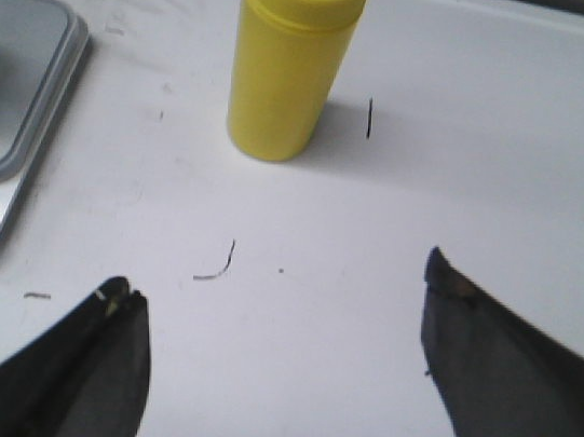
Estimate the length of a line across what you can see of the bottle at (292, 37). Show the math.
Physical size: about 5.7 cm
Opposite edges: (238, 28), (346, 47)
Apparent size = sqrt((346 - 238)^2 + (47 - 28)^2) = 110 px
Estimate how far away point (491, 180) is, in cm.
40.3
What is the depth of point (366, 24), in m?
0.46
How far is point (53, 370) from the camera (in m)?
0.08
